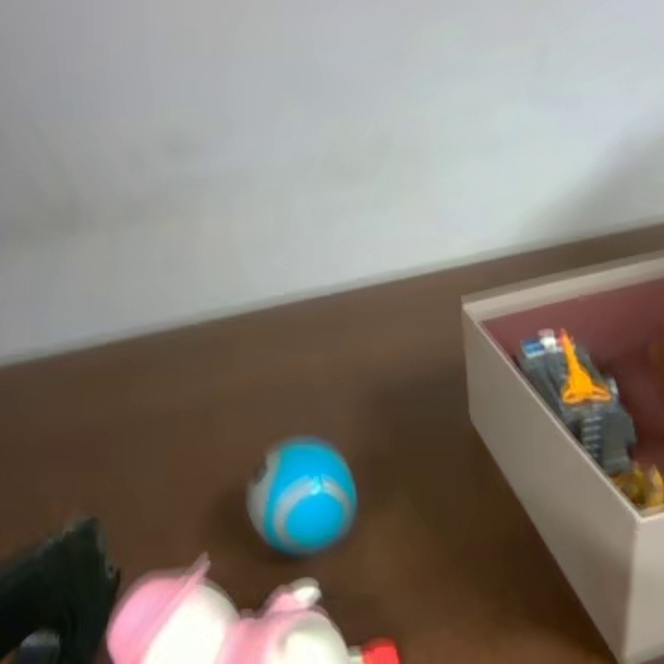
Left or right of the claw is the blue ball near (301, 497)?
[a] right [b] left
b
How far forward, along the gripper's axis, is the blue ball near (301, 497) from the tips of the jaws?
[a] 235 millimetres [b] 166 millimetres
b
